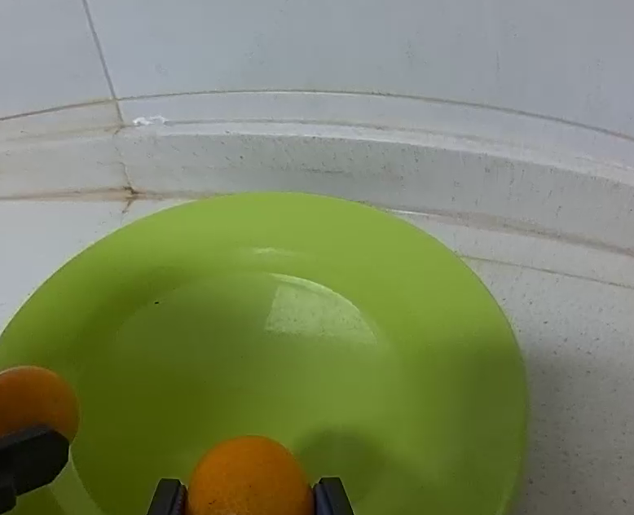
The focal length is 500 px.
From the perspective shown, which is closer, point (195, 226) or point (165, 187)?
point (195, 226)

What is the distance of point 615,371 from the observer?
189 mm

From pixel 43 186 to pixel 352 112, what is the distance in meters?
0.216

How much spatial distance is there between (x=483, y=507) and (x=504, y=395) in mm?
42

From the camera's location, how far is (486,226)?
0.260 metres

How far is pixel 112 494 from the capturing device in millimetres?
151

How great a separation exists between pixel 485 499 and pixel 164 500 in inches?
3.80

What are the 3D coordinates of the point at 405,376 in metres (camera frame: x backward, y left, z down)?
(-0.181, -0.033, 0.043)

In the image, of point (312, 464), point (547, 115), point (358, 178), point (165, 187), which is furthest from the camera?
point (165, 187)

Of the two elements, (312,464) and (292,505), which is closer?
(292,505)

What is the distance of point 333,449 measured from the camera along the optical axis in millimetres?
163

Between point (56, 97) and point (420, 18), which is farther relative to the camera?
point (56, 97)

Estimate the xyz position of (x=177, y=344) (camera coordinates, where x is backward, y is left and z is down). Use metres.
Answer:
(-0.202, 0.058, 0.036)

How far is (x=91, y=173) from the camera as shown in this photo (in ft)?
0.982

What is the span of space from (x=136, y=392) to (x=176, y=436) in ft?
0.092

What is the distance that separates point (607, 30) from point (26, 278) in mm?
330

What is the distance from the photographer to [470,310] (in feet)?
0.625

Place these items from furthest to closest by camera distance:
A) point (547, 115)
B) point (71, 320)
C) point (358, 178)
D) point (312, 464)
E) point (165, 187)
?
point (165, 187) → point (358, 178) → point (547, 115) → point (71, 320) → point (312, 464)

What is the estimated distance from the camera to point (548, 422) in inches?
6.78

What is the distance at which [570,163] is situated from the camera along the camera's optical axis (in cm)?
23.1

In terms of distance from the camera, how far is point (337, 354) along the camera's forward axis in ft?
0.635

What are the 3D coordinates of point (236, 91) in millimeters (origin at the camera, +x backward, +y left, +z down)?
(-262, 41, -92)

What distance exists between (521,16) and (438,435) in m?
0.185
